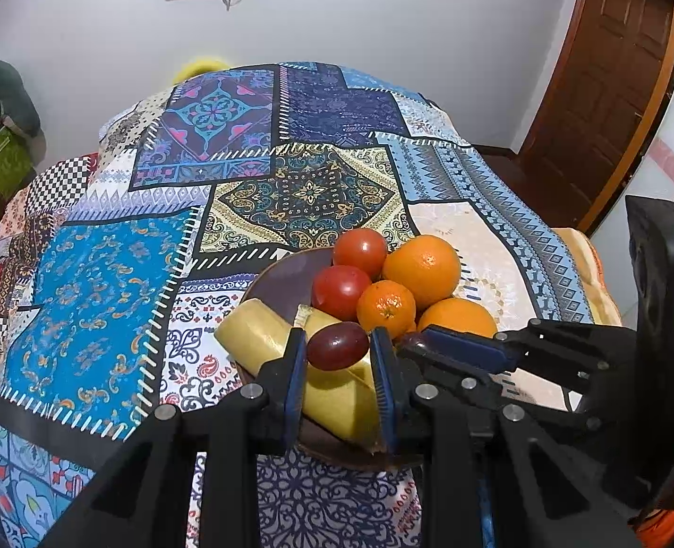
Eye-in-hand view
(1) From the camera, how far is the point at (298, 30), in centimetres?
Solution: roughly 89 centimetres
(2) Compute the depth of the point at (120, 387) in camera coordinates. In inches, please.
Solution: roughly 6 inches
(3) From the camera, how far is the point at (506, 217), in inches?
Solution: roughly 13 inches
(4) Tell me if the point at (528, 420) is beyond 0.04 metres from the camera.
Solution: yes
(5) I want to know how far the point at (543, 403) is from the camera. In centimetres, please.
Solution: roughly 19 centimetres
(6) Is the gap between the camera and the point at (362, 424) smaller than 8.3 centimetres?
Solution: no
